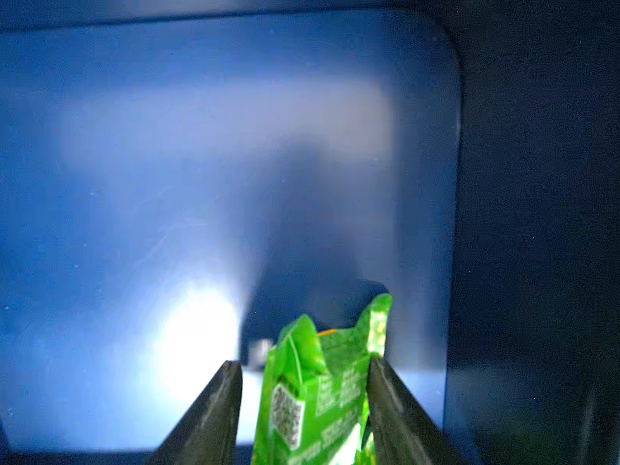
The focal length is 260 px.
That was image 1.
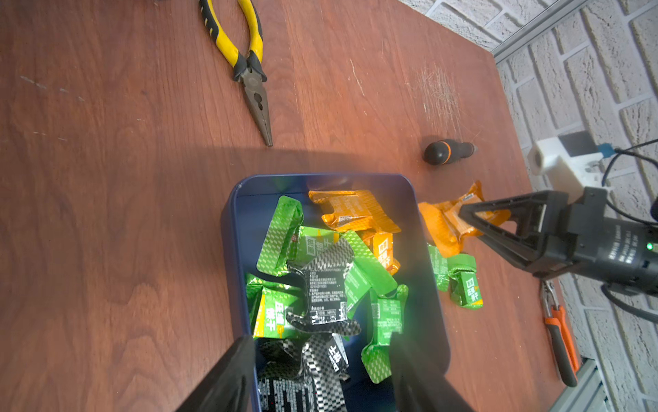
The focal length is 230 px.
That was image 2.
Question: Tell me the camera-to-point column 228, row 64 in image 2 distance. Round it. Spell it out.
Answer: Twenty-four centimetres.

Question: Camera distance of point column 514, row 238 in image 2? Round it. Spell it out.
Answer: Twenty-three centimetres.

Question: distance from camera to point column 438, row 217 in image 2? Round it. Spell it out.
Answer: Twenty-nine centimetres.

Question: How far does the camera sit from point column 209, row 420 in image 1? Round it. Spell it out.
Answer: Seven centimetres.

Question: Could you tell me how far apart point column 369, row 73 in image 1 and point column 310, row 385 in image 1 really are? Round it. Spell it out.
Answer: Nine centimetres.

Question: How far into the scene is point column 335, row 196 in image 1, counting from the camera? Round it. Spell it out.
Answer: Ten centimetres.

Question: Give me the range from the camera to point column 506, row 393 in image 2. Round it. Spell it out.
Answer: Thirty-five centimetres.

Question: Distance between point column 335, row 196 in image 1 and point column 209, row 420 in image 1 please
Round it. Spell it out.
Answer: Seven centimetres.

